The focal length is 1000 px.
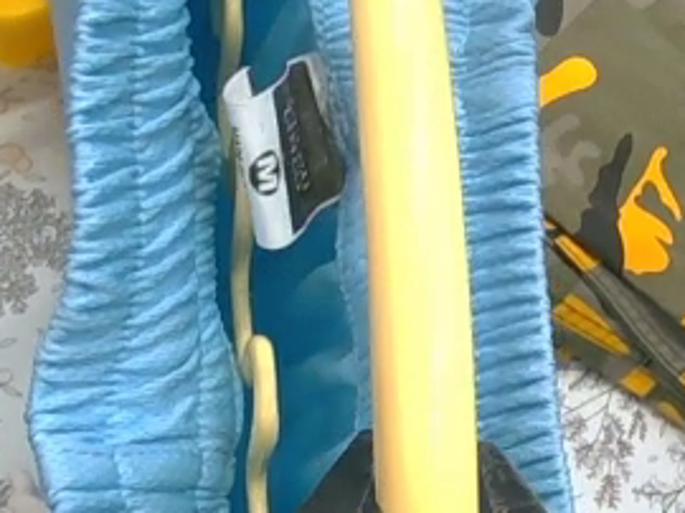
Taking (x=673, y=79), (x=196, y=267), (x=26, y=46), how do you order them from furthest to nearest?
(x=673, y=79) → (x=26, y=46) → (x=196, y=267)

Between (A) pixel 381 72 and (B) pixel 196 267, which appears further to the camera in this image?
(B) pixel 196 267

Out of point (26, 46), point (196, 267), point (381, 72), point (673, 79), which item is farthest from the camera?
point (673, 79)

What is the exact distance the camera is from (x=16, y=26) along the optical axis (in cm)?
43.9

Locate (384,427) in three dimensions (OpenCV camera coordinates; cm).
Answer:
(0.5, 1.9, 11.0)

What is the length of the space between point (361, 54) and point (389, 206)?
0.02 m

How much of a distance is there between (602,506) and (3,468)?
282 millimetres

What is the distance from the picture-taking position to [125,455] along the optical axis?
0.561ft

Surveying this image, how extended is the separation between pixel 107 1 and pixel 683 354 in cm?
38.6

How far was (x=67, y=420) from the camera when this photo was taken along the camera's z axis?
0.559 ft

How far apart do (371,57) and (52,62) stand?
40.0cm

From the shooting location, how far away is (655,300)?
1.580 ft

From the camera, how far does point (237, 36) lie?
7.80 inches

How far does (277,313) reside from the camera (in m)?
0.19

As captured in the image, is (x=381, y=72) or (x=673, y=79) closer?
(x=381, y=72)

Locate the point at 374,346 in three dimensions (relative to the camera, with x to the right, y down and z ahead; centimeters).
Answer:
(0.4, 1.0, 11.5)

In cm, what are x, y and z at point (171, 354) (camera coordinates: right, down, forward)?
(-3.0, 1.7, 17.8)

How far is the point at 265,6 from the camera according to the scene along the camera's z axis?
0.20 metres

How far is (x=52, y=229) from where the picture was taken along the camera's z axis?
1.522ft

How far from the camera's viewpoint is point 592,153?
1.713 ft

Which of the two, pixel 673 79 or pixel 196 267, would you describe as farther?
pixel 673 79

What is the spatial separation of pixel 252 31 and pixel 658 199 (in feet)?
1.24

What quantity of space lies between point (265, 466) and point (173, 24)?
8.2 centimetres
